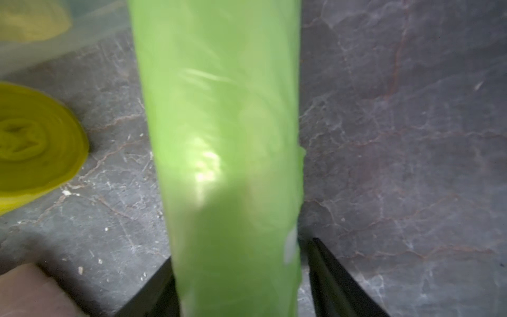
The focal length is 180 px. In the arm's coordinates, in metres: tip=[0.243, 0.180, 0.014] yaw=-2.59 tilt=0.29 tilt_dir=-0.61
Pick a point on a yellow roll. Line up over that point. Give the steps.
Yellow roll: at (43, 136)
Going straight down, the gripper lands at: (252, 243)
Error right in the picture ~ -0.096 m
Error up in the picture ~ 0.058 m
Picture right, in the arm's axes = (cos(yaw), sin(yaw)) = (cos(-2.59), sin(-2.59)) = (-0.852, -0.524)
Picture up, in the arm's axes = (-sin(yaw), cos(yaw)) = (0.524, -0.852)
Move = error right * picture right + error up * picture up = -0.096 * (-0.852, -0.524) + 0.058 * (0.524, -0.852) = (0.112, 0.001) m
Goal = tip + move = (0.243, 0.180) + (0.112, 0.001) = (0.355, 0.181) m
Length of the move = sqrt(0.112**2 + 0.001**2) = 0.112 m
Lined up before the move (within 0.02 m)? 0.112 >= 0.02, so no
